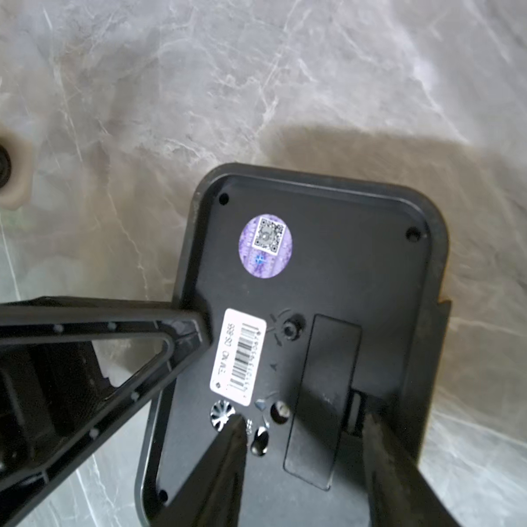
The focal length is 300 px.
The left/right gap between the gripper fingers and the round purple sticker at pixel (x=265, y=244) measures 1.6 cm left.
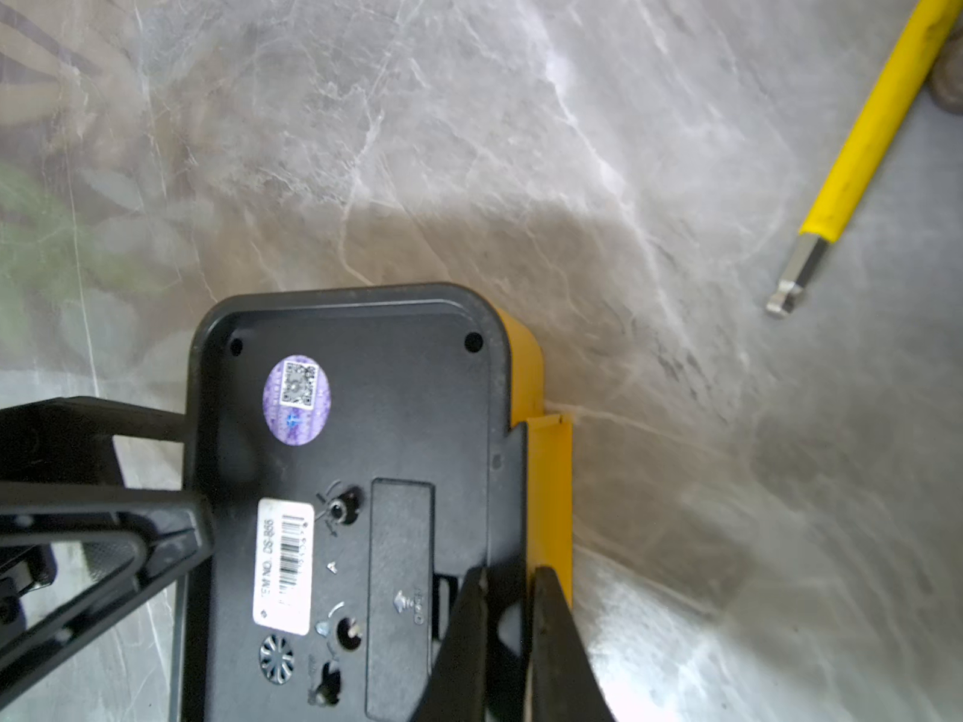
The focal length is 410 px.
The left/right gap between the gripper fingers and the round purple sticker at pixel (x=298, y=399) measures 5.8 cm left.
